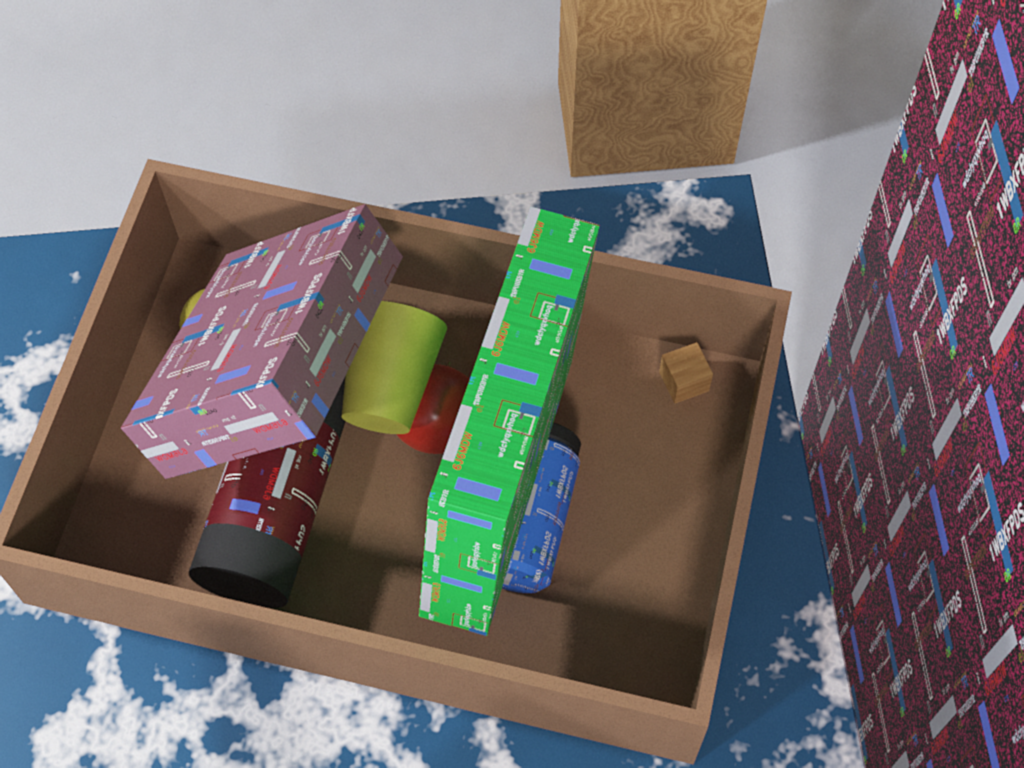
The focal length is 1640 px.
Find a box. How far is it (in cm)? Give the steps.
Position in the image: (505, 422)
Edge pixels: (440, 622), (566, 216)
Apparent size = sqrt((566 - 440)^2 + (622 - 216)^2) = 425 px
Real size ≈ 34.1 cm
Distance = focal length * real size / apparent size = 1640 * 34.1 / 425 = 131.6 cm
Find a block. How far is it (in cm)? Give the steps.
Position in the image: (685, 373)
Edge pixels: (677, 349), (694, 396)
Apparent size = sqrt((694 - 677)^2 + (396 - 349)^2) = 50 px
Real size ≈ 4.7 cm
Distance = focal length * real size / apparent size = 1640 * 4.7 / 50 = 154.2 cm
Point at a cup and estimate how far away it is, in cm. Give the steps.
Position in the image: (392, 368)
Edge pixels: (368, 429), (412, 307)
Apparent size = sqrt((412 - 368)^2 + (429 - 307)^2) = 130 px
Real size ≈ 11.3 cm
Distance = focal length * real size / apparent size = 1640 * 11.3 / 130 = 142.6 cm
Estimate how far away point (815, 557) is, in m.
1.457
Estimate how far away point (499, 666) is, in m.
1.290
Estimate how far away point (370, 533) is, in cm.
146.6
